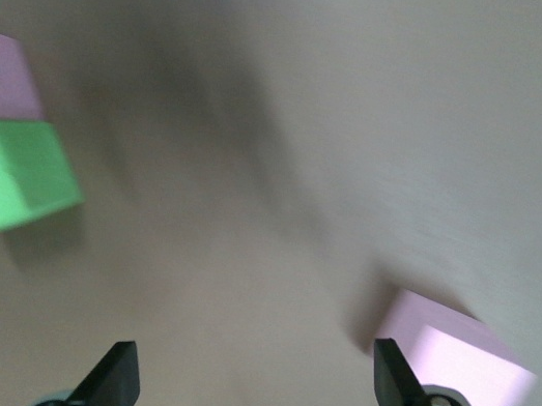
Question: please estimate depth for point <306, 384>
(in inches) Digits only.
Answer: 12.0

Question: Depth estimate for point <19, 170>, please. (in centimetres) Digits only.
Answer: 26.1

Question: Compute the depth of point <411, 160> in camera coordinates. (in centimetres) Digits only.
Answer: 27.1

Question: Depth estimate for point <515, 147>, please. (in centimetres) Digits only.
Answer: 26.2

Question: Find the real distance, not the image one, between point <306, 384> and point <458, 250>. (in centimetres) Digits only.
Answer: 15.1

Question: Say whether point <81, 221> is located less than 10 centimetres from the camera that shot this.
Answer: no

